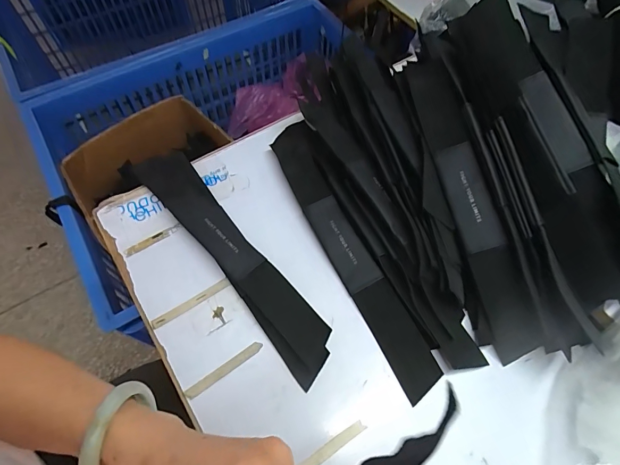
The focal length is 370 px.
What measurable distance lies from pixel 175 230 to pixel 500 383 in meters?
0.35

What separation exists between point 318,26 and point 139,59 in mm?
511

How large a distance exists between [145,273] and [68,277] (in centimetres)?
93.7

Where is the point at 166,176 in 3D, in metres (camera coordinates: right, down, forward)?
(-0.167, -0.065, 0.432)

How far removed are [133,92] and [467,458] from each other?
3.476ft

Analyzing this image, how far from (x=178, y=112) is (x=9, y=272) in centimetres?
79.7

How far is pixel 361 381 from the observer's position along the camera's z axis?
329 mm

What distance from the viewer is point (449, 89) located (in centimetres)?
37.8

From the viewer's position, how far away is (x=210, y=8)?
4.581ft

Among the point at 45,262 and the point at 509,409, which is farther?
the point at 45,262

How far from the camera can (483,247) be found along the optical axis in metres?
0.34

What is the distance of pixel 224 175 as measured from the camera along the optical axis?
0.44 m

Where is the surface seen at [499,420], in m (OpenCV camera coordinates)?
(0.165, 0.164, 0.324)

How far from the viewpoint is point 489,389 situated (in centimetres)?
33.4

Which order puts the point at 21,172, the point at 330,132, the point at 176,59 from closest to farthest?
the point at 330,132, the point at 176,59, the point at 21,172

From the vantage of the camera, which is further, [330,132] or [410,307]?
[330,132]

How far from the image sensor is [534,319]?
337mm

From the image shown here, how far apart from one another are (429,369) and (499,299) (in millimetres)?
93

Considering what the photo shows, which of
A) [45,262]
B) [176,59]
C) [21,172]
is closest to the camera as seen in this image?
[176,59]

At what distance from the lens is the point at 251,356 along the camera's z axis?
0.34m

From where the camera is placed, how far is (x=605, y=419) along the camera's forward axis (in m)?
0.30

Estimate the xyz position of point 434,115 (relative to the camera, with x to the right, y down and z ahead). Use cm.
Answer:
(12.7, -12.0, 37.9)

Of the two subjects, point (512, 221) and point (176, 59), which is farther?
point (176, 59)
